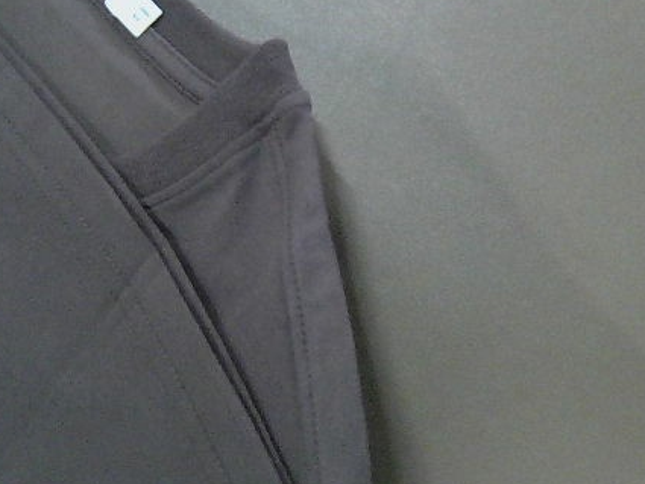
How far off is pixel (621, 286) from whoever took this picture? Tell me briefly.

20.6 centimeters or so.

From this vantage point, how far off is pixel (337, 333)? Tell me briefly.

The camera is 19.4 centimeters from pixel (337, 333).

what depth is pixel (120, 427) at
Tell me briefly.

It's 21.7 centimeters away.

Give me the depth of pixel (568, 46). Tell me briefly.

Around 21.3 centimeters.

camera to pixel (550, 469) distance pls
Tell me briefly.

That's 20.4 centimeters.

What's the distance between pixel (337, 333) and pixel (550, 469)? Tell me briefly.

roughly 7.2 centimeters

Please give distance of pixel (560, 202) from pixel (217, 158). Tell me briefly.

Just about 10.3 centimeters.

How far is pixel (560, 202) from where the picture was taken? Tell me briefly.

Looks like 21.0 centimeters.

